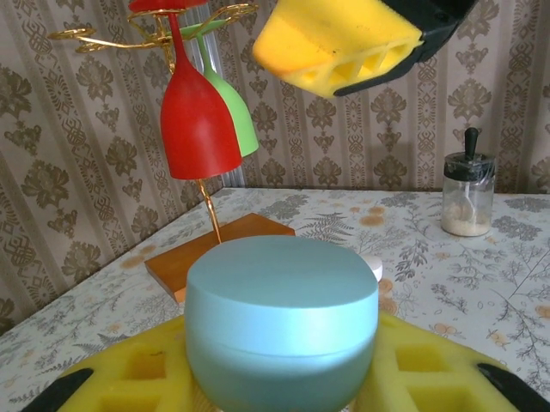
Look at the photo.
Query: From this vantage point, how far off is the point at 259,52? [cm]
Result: 11.2 centimeters
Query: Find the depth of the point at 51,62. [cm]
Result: 49.2 centimeters
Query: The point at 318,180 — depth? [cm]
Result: 79.7 centimeters
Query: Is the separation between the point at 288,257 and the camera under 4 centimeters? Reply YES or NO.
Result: NO
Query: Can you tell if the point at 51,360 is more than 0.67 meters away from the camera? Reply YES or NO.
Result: NO
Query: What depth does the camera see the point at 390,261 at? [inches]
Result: 17.8 inches
